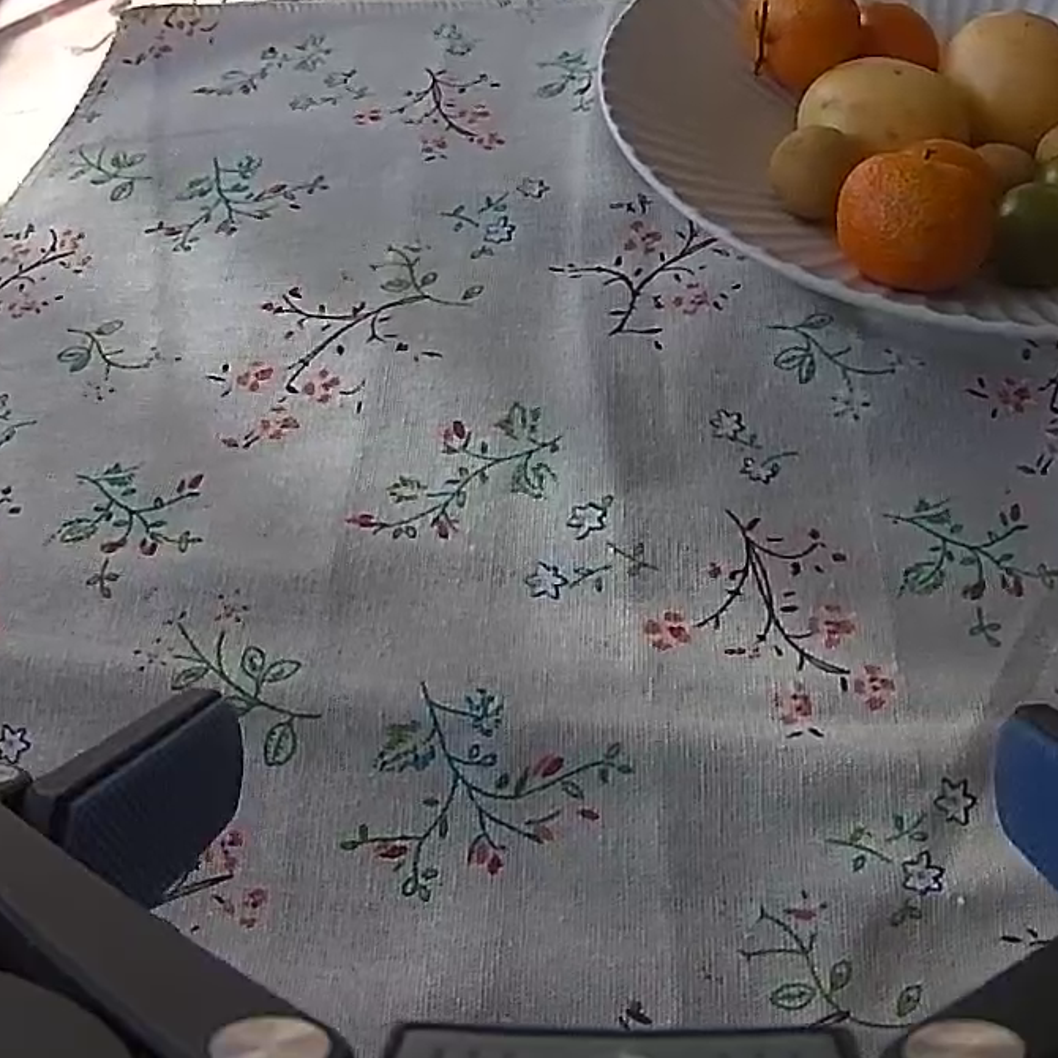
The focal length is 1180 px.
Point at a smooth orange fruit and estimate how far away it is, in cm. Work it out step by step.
Position in the image: (913, 213)
Edges: (837, 208), (993, 231)
Apparent span = sqrt((993 - 837)**2 + (231 - 208)**2) = 158 px
Actual span ~ 3.7 cm
Depth = focal length * actual span / apparent span = 1180 * 3.7 / 158 = 27.6 cm
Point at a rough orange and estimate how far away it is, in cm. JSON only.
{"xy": [799, 15], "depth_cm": 33.3}
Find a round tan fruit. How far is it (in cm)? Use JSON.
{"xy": [1019, 65], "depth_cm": 32.6}
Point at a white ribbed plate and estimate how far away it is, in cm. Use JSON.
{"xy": [695, 122], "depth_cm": 33.0}
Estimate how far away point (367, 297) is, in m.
0.32
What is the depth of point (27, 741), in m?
0.23
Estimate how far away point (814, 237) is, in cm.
30.0
